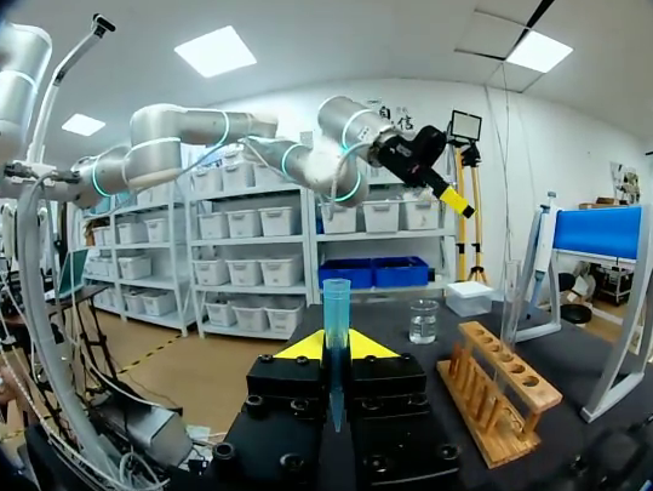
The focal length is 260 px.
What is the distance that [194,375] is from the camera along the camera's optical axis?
153.8 centimetres

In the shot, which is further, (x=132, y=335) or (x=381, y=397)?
(x=132, y=335)

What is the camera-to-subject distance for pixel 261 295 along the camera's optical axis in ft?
7.807

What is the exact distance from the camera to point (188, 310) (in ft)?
8.023

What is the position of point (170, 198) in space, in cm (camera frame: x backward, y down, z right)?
(-213.1, -44.9, -153.0)

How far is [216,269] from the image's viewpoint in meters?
2.136

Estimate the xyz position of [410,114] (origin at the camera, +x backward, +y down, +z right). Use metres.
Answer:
(-2.302, -1.357, 0.856)

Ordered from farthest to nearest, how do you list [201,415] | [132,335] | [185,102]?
[185,102]
[132,335]
[201,415]

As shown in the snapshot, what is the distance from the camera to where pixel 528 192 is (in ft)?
7.056

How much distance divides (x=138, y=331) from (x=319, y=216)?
7.848ft

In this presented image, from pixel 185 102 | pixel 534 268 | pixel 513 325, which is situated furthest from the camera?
pixel 185 102

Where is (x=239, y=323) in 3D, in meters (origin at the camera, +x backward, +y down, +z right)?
(-2.160, 0.705, -0.797)

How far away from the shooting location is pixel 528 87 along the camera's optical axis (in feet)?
6.193

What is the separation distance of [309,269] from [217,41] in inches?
82.73

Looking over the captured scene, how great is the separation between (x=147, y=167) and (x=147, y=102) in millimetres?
2986

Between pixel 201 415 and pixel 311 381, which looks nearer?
pixel 311 381

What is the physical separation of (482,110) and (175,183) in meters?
3.369

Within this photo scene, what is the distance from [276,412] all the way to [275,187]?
2.060m

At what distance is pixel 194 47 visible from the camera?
4.828 ft

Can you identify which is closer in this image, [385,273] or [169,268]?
[385,273]

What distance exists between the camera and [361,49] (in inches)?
71.43

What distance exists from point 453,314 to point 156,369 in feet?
6.822

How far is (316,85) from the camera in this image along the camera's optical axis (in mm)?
2418
